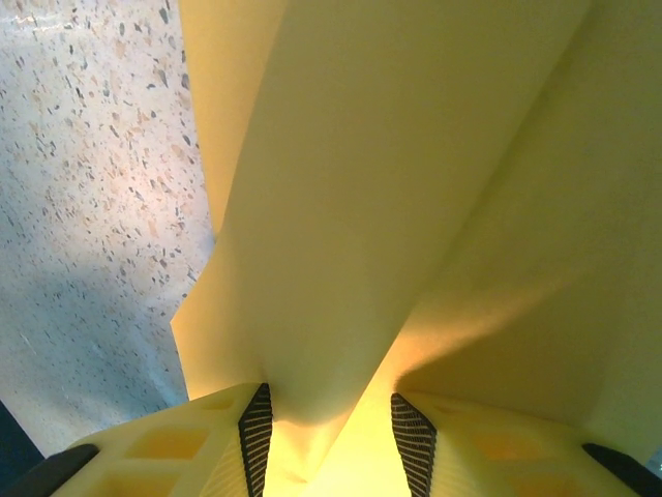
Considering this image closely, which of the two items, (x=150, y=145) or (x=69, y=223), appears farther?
(x=69, y=223)

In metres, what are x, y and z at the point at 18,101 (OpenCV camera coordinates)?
(-0.099, -0.047, 0.126)

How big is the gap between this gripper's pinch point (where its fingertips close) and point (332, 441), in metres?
0.016

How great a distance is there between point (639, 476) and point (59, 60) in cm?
14.6

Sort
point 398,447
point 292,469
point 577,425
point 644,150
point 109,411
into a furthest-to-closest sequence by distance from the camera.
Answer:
point 109,411, point 292,469, point 398,447, point 577,425, point 644,150

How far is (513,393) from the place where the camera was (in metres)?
0.073

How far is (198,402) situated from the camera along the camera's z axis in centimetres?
7.8

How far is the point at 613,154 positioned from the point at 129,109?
99 millimetres

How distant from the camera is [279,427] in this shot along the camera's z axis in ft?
0.334

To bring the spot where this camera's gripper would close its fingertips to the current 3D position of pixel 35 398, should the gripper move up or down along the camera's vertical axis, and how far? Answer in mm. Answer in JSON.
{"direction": "down", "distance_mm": 97}

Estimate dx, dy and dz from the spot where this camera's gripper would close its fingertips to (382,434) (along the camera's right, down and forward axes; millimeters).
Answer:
(10, 8, 1)

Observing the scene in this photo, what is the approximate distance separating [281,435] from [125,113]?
0.292ft

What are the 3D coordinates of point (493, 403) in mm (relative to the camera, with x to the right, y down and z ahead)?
(30, 28, 76)

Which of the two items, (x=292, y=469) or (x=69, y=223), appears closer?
(x=292, y=469)

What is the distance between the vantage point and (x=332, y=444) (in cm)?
10.3

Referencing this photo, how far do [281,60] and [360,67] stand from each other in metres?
0.015

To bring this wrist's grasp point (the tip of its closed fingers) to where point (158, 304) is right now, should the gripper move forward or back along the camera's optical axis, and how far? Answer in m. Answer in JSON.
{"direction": "forward", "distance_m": 0.043}

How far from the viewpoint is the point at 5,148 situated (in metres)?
0.148

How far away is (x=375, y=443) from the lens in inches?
3.79

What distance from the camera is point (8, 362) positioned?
353mm

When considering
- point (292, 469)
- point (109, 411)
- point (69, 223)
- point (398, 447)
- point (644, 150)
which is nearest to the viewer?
point (644, 150)

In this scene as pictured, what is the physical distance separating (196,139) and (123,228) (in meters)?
0.054

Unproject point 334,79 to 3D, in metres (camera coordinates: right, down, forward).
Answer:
(0.000, -0.027, 0.063)

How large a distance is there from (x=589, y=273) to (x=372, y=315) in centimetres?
3.7

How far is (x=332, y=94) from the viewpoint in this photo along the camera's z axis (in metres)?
0.064

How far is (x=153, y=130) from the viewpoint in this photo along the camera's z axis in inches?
3.76

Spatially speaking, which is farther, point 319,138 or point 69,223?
point 69,223
